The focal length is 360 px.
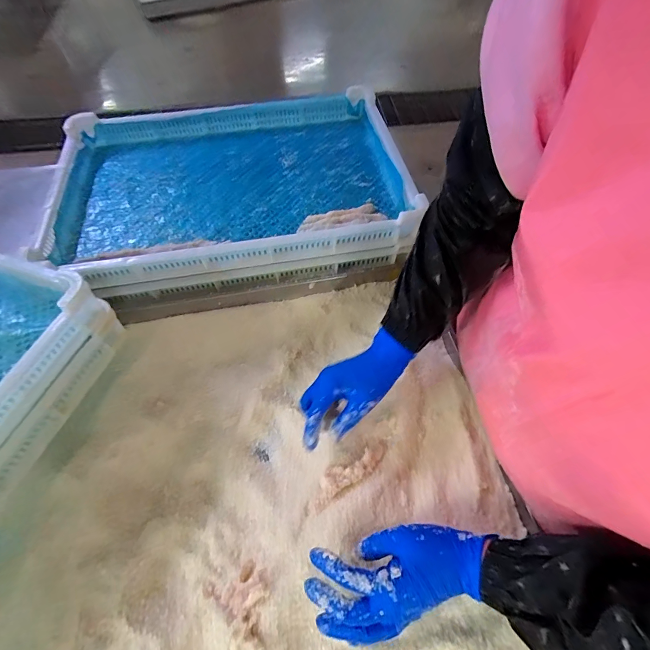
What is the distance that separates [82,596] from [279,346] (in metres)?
0.385

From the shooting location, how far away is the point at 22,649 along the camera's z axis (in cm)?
38.6

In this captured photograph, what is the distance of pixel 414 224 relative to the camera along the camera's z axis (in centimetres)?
53.7

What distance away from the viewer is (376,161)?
668mm

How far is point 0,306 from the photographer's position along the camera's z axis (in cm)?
47.5

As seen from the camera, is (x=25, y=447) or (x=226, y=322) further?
(x=226, y=322)

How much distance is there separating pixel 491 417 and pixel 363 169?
0.487m

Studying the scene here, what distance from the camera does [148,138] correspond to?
72.5 centimetres

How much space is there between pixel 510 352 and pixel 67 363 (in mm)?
501

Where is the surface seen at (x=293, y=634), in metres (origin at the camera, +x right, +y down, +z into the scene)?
(-0.034, 0.327, 0.377)

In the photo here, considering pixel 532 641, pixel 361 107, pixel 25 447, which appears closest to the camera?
pixel 532 641

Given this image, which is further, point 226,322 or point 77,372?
point 226,322

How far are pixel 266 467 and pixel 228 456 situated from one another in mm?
58

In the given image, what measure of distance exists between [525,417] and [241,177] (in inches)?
23.00

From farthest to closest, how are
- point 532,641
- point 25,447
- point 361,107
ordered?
point 361,107
point 25,447
point 532,641

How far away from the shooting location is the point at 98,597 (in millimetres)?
402

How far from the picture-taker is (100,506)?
0.464m

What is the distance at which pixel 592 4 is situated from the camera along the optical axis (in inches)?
6.59

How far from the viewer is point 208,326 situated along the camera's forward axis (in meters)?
0.593

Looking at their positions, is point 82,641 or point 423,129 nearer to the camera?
point 82,641

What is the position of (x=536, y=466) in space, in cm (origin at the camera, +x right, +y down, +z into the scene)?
(17.9, 11.9, 30.2)

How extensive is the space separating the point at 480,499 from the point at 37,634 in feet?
1.682

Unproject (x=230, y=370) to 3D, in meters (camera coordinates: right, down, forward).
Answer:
(-0.153, 0.073, 0.581)
